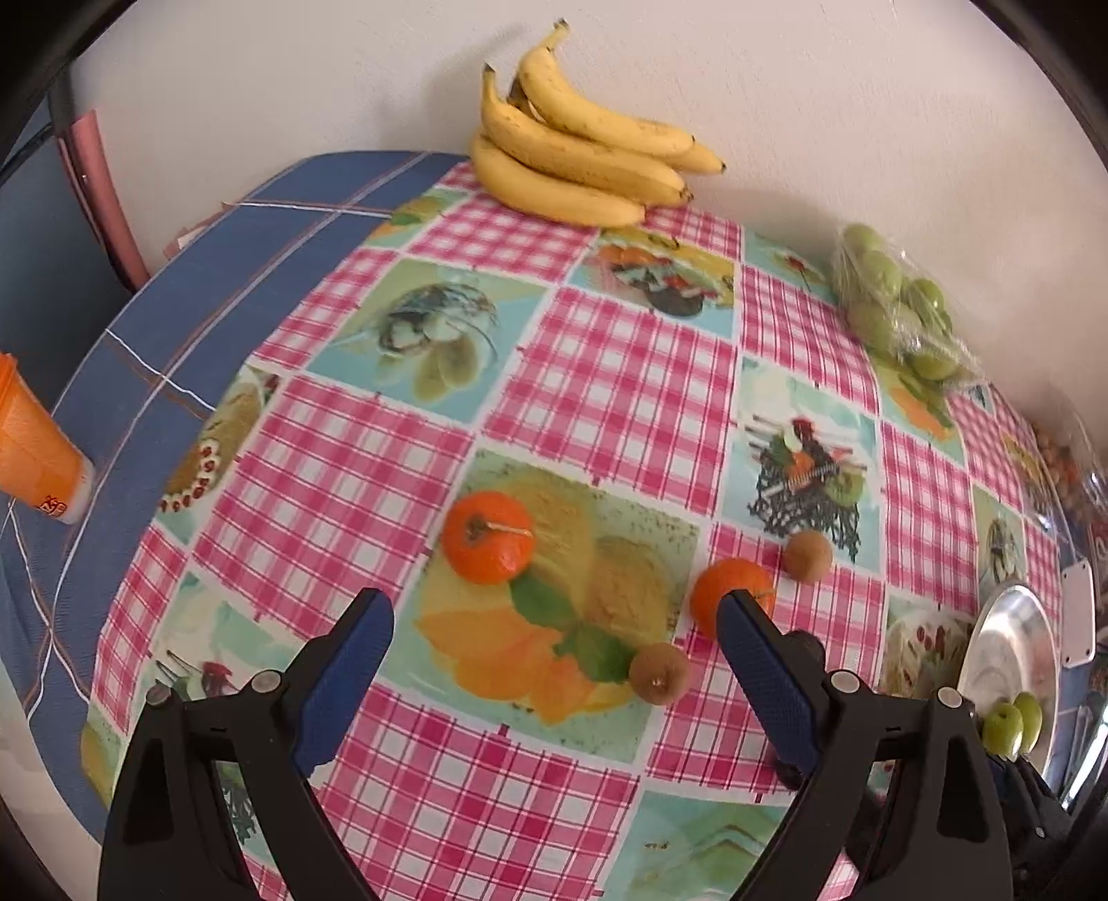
Q1. In standard image pixel coordinates, would the check x(the small brown fruit near (659, 667)) > x(the orange near (486, 533)) pass?
A1. yes

Q2. To bring the small brown fruit near (659, 667) toward the orange near (486, 533), should the gripper drag it leftward in the image?
A2. yes

